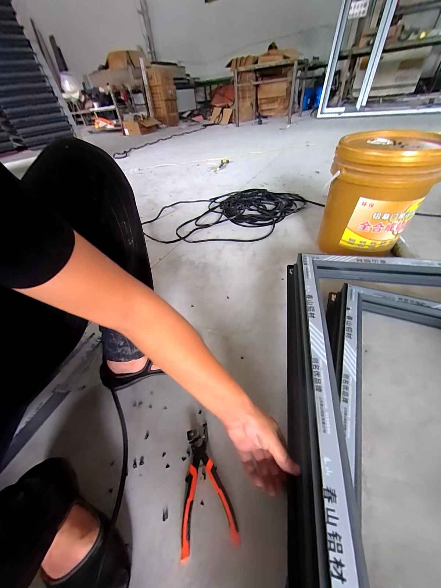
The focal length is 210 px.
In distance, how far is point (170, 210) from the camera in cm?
128.5

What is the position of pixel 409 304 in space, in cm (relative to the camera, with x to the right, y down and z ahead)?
(50.1, 2.7, 54.6)

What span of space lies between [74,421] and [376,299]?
2.747 feet

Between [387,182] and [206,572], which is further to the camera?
[387,182]

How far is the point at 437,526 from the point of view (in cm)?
33.0

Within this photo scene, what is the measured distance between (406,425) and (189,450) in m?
0.454

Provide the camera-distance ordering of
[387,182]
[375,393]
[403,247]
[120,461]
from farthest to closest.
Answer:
1. [403,247]
2. [387,182]
3. [375,393]
4. [120,461]

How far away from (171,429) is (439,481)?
50.5 cm

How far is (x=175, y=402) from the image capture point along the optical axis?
1.623 ft

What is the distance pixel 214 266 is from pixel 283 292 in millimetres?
299

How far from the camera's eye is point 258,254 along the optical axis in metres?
0.894

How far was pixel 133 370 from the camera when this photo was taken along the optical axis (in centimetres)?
48.0

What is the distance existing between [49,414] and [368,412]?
2.401 ft

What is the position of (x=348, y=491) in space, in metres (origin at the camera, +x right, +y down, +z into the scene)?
(0.185, 0.286, 0.298)

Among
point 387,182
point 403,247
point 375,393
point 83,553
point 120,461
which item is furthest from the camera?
point 403,247

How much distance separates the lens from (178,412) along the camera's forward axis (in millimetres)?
478

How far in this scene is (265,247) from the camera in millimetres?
922

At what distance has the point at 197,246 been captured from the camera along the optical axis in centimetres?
97.6

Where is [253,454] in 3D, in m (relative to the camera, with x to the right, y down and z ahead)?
(0.057, 0.278, 0.357)

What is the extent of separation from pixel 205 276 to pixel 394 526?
0.738 m

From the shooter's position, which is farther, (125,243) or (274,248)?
(274,248)

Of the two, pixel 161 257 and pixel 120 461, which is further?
pixel 161 257

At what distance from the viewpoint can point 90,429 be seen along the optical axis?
47.7 centimetres
